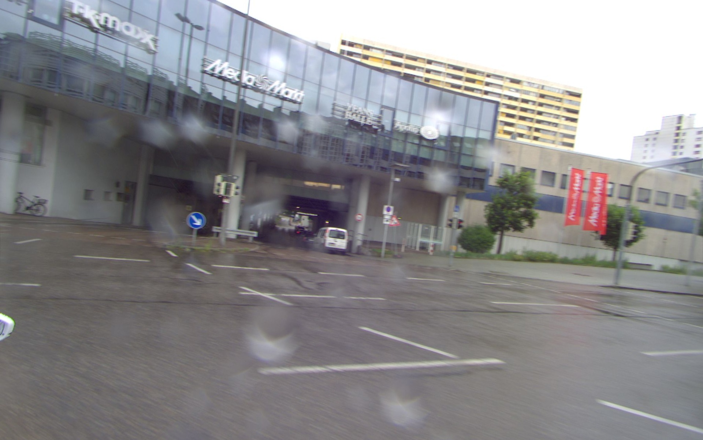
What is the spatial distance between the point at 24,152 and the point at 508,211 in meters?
32.5

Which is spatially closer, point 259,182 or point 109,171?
point 109,171

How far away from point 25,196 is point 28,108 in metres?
4.45

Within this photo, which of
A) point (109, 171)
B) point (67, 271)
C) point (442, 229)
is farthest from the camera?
point (442, 229)

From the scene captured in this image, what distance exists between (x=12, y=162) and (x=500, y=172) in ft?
122

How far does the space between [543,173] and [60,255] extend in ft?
133

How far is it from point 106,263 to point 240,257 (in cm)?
511

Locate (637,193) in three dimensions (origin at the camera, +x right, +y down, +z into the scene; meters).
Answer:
(31.48, -3.90, 39.96)

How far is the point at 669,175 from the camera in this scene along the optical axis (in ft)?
133

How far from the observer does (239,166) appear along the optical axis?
80.6 feet

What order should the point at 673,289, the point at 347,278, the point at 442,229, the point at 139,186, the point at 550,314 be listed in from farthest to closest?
the point at 442,229
the point at 139,186
the point at 673,289
the point at 347,278
the point at 550,314

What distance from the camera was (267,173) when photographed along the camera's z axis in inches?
1309

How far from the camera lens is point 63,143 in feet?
67.1

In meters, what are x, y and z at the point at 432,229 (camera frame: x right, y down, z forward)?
(6.92, -0.04, 31.46)

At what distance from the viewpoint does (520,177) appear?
31198 mm

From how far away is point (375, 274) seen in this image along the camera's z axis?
12325 millimetres

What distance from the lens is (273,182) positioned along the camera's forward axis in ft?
109

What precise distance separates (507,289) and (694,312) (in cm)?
601

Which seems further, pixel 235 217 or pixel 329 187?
pixel 329 187

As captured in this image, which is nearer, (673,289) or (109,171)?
(673,289)

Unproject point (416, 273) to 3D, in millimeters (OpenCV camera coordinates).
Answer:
(2547, 1690, 14538)

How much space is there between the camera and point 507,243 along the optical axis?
37628 mm

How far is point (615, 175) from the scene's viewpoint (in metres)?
39.3
